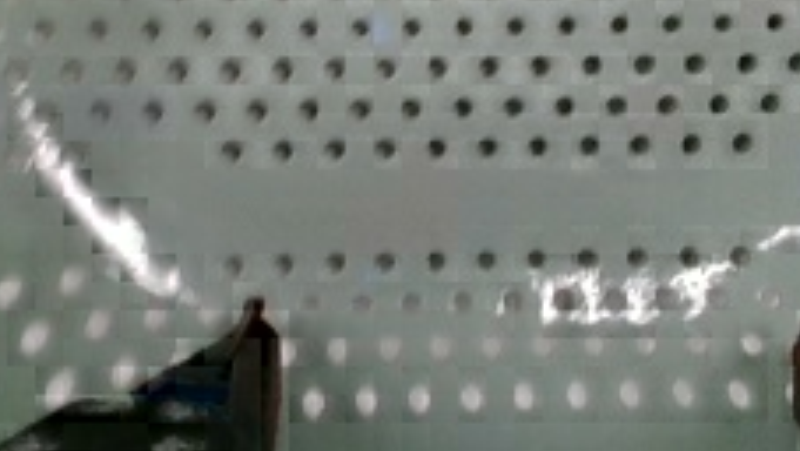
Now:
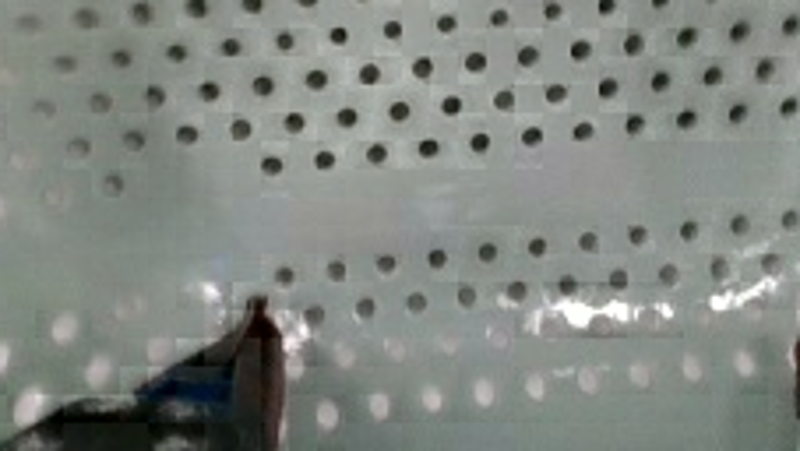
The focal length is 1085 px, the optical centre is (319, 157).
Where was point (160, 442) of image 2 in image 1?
on the gripper
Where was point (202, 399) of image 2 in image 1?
on the gripper
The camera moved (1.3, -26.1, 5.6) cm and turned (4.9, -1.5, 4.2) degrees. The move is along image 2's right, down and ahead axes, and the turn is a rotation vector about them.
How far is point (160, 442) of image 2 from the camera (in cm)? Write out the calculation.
Same point in image 1: it moves with the camera, so can't triangulate
Depth ≈ 11.6 cm
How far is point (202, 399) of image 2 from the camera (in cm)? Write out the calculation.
Same point in image 1: it moves with the camera, so can't triangulate
Depth ≈ 12.7 cm
